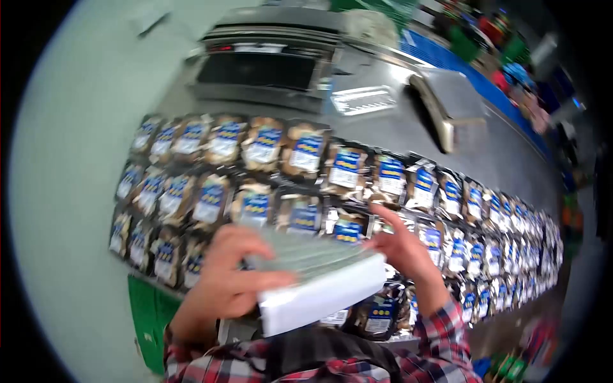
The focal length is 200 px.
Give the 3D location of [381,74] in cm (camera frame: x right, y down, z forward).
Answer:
(29.9, -49.1, 67.8)

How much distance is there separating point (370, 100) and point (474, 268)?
2.202 feet

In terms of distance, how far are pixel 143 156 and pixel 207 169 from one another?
276 millimetres

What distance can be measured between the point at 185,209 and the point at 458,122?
35.95 inches

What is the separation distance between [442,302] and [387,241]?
6.25 inches

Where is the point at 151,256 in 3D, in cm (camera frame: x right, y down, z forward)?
(-44.9, 18.1, 39.9)

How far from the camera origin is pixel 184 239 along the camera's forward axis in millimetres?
423

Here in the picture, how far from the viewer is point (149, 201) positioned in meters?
0.442

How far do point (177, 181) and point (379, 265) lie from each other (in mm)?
534

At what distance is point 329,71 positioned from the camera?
535 mm

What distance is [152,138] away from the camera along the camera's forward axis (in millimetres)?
477

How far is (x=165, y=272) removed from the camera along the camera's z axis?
391mm

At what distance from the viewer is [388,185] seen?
1.591 ft

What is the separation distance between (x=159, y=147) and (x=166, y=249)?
313 millimetres

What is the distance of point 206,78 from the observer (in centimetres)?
55.6

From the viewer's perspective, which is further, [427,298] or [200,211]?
[200,211]

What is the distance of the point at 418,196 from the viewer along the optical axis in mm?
485

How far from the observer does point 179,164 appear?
468 mm

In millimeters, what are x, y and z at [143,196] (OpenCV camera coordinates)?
(-513, 12, 441)
